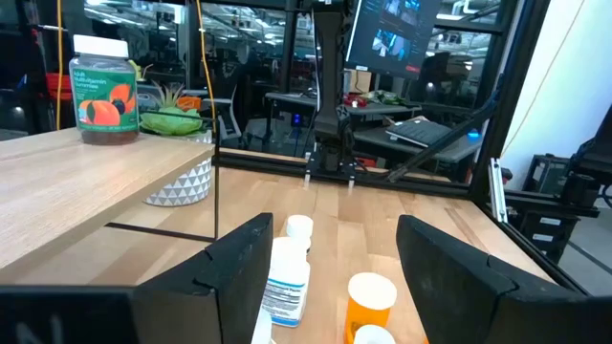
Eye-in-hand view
Q: Aligning with the small white bottle near [283, 302]. Lateral correction? Vertical correction? Roughly is fine.
A: left: 0.04 meters; down: 0.17 meters
Q: Tool tip moves 0.065 meters along its heading. Still short of the small white bottle near [283, 302] afterwards? Yes or no?
A: yes
